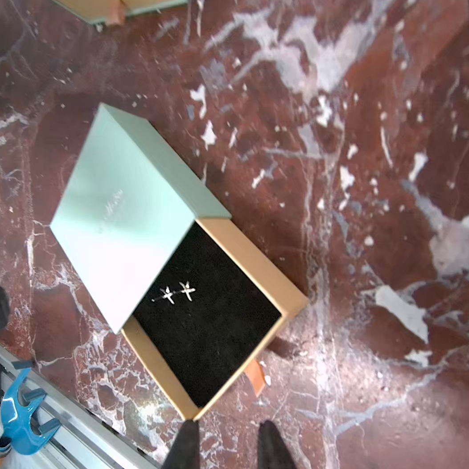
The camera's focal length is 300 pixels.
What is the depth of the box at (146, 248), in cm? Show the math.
Real size ~ 15.2 cm
Opposite edges: (74, 168), (249, 362)
Apparent size = sqrt((249 - 74)**2 + (362 - 168)**2) = 261 px
Distance from the camera = focal length * real size / apparent size = 300 * 15.2 / 261 = 17.5 cm
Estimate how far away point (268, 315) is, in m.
0.144
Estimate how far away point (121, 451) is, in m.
0.249
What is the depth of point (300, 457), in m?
0.166
